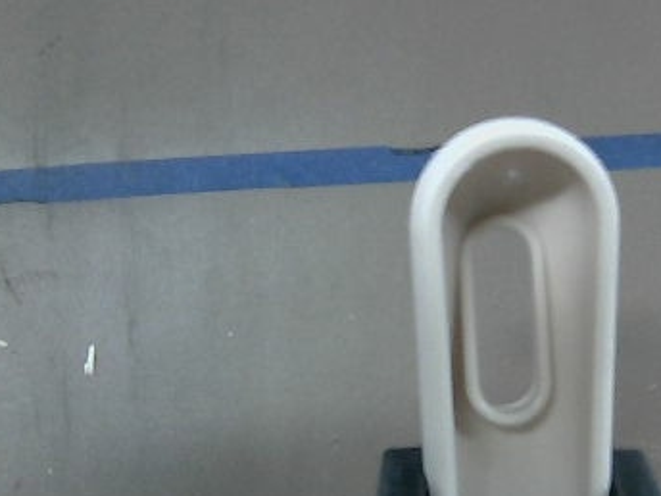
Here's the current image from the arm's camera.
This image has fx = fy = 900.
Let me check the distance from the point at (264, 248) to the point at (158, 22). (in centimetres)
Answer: About 7.1 centimeters apart.
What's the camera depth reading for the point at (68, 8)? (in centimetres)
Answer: Close to 26.3 centimeters.
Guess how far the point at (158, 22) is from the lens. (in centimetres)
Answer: Maybe 26.0 centimeters.
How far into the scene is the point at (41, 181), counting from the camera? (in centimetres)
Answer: 25.5 centimeters.
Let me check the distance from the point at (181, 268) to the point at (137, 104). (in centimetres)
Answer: Close to 4.7 centimeters.
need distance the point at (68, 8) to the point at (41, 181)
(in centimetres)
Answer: Somewhere around 5.0 centimeters.
